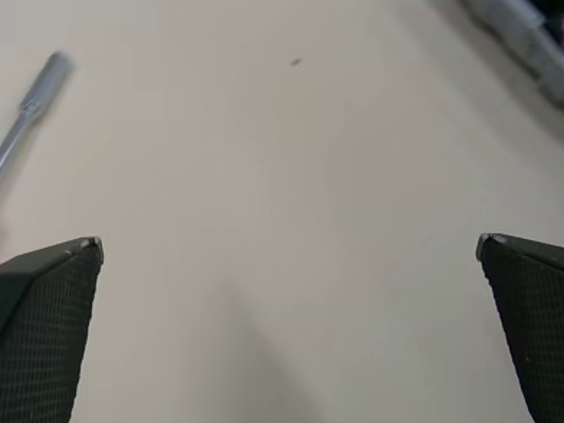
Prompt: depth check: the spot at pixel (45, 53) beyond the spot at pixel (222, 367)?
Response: Yep

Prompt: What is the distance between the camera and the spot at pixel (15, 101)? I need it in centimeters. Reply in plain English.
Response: It's roughly 22.5 cm from the lens.

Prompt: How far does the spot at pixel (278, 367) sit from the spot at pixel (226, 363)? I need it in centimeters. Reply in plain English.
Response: Roughly 1.5 cm in a straight line.

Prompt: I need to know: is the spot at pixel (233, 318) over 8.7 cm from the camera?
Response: Yep

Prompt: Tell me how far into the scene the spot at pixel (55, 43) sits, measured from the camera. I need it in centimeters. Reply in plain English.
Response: The spot at pixel (55, 43) sits about 24.5 cm away.

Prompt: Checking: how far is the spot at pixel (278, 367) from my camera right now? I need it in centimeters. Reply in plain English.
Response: Depth: 16.9 cm.

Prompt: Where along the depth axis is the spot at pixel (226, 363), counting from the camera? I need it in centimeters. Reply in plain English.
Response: Around 16.9 cm.

